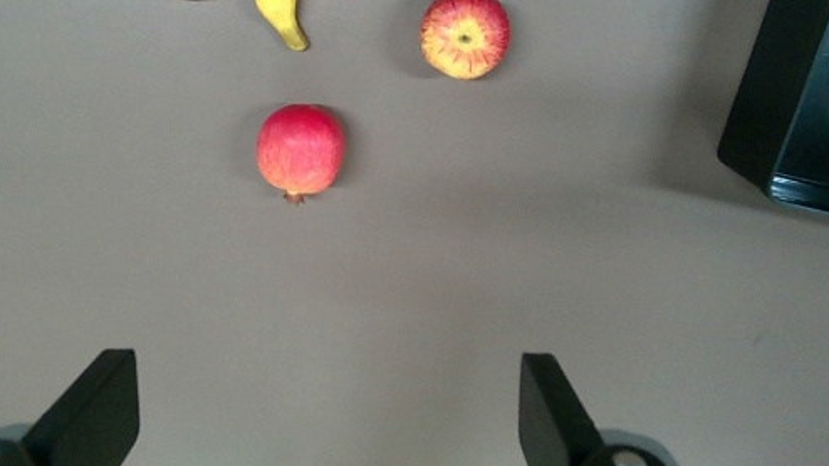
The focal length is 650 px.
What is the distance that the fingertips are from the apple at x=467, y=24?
about 15.7 inches

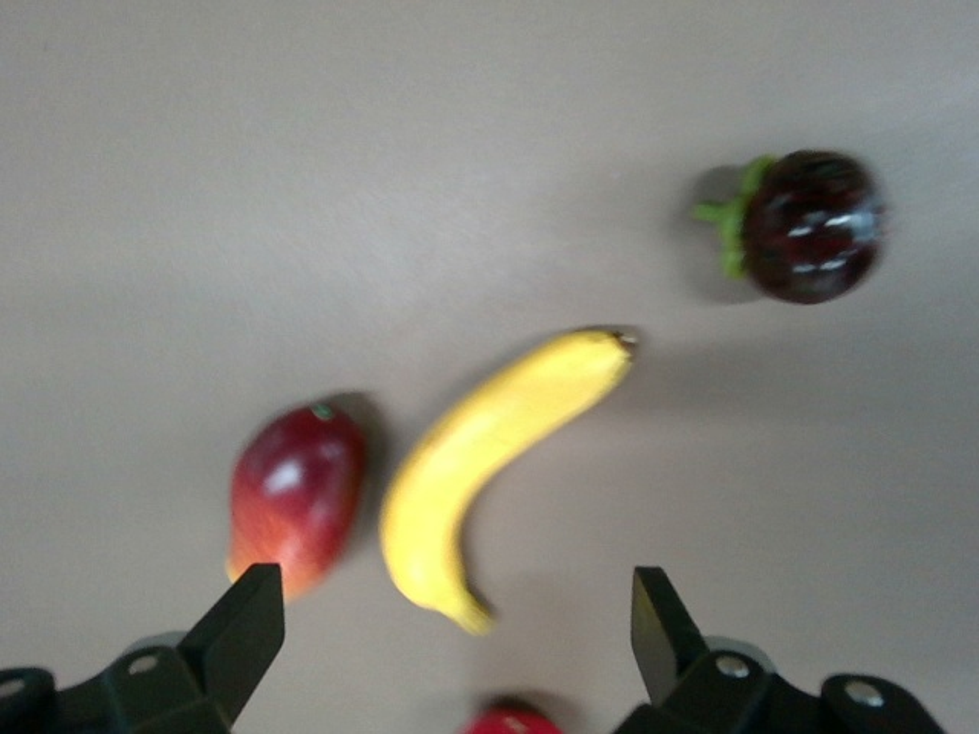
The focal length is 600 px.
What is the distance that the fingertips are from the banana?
about 5.3 inches

